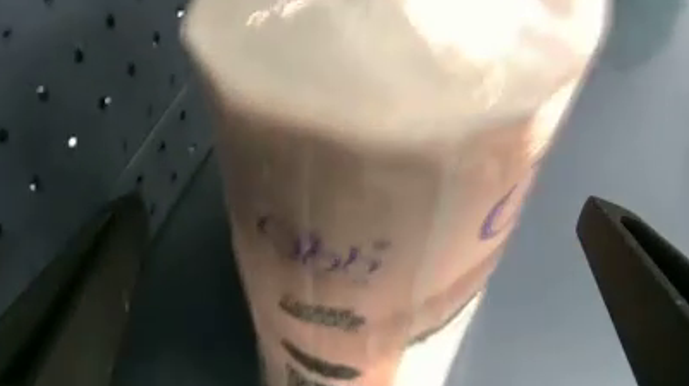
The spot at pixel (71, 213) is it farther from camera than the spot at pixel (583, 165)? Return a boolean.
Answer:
False
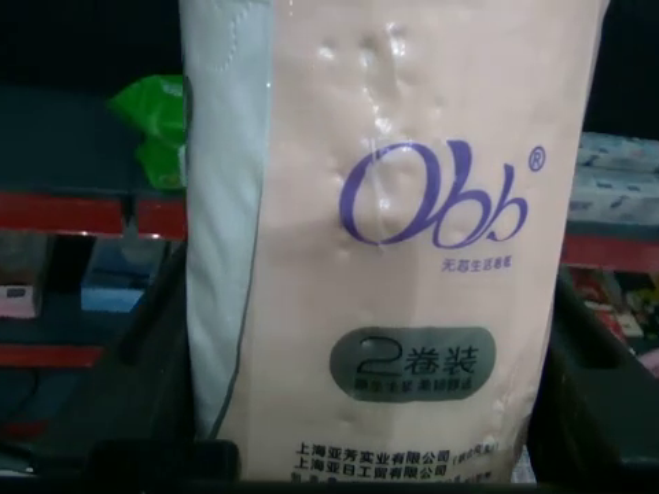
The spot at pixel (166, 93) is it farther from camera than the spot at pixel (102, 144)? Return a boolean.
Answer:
False
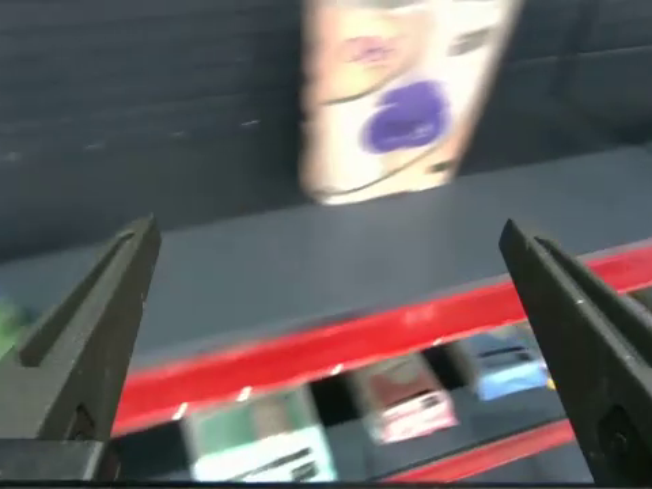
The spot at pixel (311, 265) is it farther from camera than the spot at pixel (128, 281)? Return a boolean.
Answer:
True
